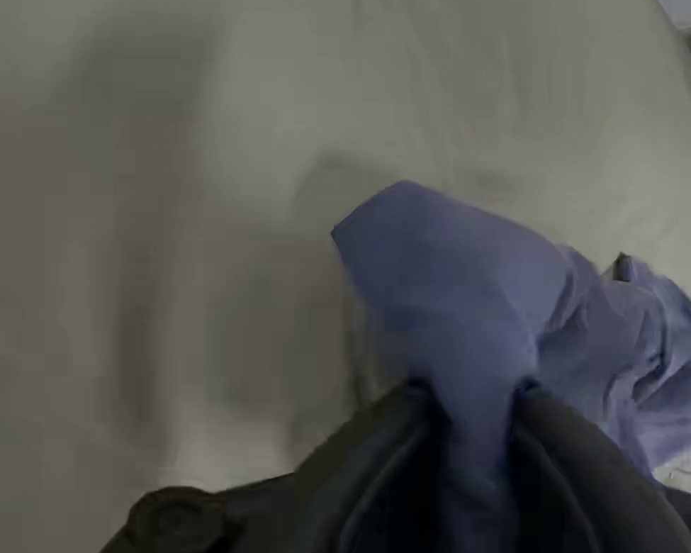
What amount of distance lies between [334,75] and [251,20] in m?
0.04

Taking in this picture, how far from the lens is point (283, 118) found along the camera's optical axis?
5.02 inches

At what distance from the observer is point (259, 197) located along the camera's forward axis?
0.406ft

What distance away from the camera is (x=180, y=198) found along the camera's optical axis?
11.3 centimetres

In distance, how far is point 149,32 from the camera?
0.344ft

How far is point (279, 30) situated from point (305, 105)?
0.101 feet

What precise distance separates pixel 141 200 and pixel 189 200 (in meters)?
0.01

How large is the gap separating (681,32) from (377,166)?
144.7 cm

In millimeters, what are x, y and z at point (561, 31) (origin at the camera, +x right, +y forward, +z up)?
(167, 249, 200)

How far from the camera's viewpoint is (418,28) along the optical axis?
16.1 cm

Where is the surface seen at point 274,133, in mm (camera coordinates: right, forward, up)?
(-25, 126, 45)

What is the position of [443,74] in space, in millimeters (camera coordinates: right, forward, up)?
(42, 166, 94)

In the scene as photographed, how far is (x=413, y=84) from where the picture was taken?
0.16m

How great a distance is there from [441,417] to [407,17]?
0.546ft

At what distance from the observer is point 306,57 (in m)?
0.13

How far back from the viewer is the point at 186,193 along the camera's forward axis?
0.372ft

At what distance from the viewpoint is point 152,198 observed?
0.357 feet
